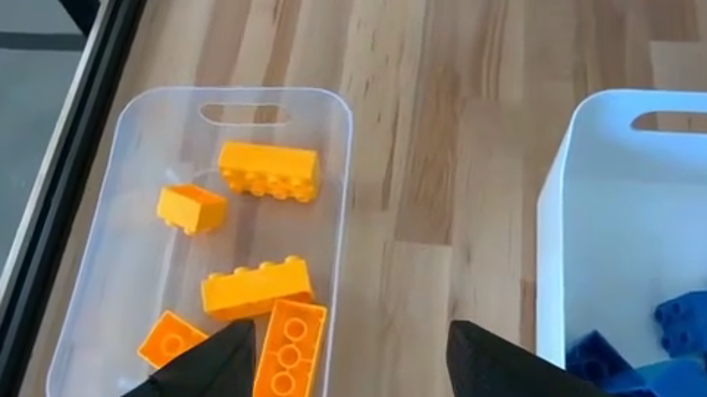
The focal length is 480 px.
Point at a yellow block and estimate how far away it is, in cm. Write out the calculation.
Location: (265, 169)
Opposite edges: (219, 166), (318, 177)
Span in pixels = √((318 − 219)² + (177 − 166)²) = 100 px
Physical span ≈ 6.7 cm
Distance from the camera = focal length × physical span ÷ span in pixels = 480 × 6.7 ÷ 100 = 32.2 cm
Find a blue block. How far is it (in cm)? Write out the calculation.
Location: (697, 318)
Opposite edges: (697, 291), (701, 353)
Span in pixels = √((701 − 697)² + (353 − 291)²) = 62 px
Physical span ≈ 3.2 cm
Distance from the camera = focal length × physical span ÷ span in pixels = 480 × 3.2 ÷ 62 = 24.8 cm
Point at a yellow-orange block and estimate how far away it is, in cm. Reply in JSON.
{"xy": [285, 380], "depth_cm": 27.7}
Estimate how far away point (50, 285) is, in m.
0.341
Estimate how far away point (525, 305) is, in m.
0.297
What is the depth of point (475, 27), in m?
0.369
